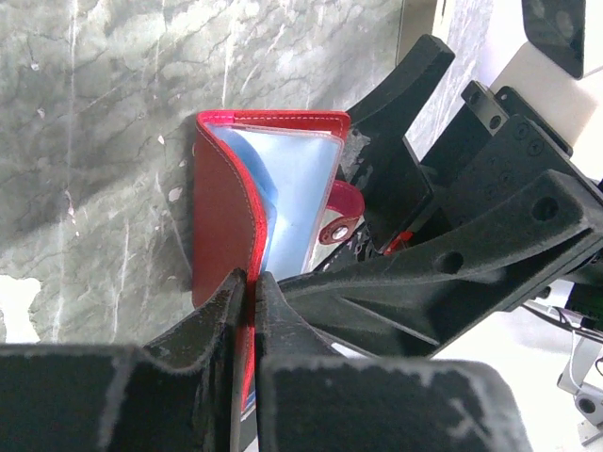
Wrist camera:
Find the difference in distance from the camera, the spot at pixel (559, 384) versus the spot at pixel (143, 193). 24 inches
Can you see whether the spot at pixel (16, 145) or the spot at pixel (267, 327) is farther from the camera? the spot at pixel (16, 145)
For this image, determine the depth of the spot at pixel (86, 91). 6 inches
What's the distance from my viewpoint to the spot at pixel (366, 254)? 16 inches
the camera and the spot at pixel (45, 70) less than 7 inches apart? yes
